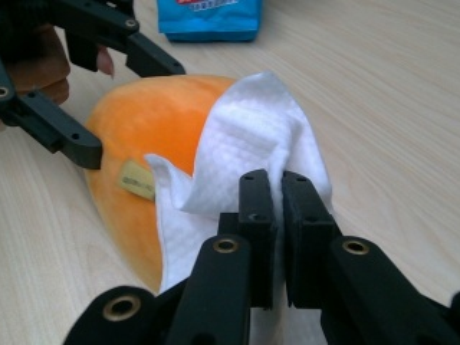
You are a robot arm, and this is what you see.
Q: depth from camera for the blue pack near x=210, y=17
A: approximately 33 cm
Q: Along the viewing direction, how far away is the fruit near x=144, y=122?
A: approximately 13 cm
